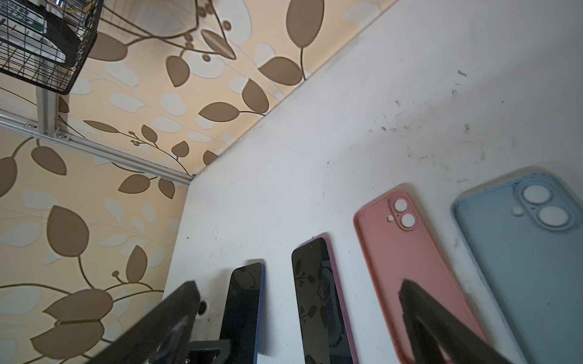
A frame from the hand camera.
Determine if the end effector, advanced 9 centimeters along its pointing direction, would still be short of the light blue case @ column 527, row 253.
no
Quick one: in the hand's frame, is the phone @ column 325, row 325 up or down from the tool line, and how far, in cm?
down by 17.2 centimeters
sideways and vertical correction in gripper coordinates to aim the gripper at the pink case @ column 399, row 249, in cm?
right by 11.0 centimeters, down by 7.4 centimeters
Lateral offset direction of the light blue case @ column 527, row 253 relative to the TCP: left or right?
right
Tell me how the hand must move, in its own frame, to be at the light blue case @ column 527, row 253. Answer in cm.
right by 17.8 centimeters, down by 3.2 centimeters, forward by 5.6 centimeters
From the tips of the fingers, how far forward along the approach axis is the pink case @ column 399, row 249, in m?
~0.103 meters
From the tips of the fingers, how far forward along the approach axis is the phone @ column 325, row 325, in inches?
~3.3 inches
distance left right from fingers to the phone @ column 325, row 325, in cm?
right by 3.4 centimeters
